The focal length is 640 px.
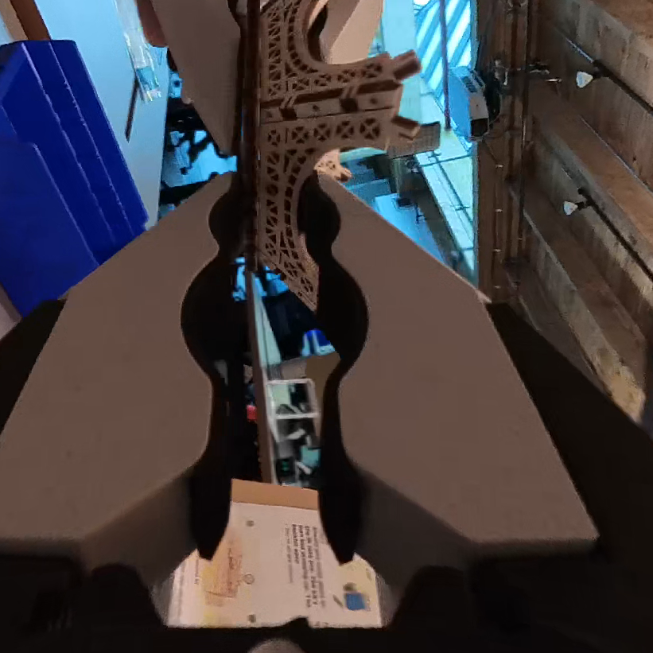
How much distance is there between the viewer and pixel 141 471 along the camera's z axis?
71mm

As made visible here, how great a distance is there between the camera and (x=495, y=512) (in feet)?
0.234

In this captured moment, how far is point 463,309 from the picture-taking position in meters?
0.095

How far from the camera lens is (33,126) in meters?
0.659
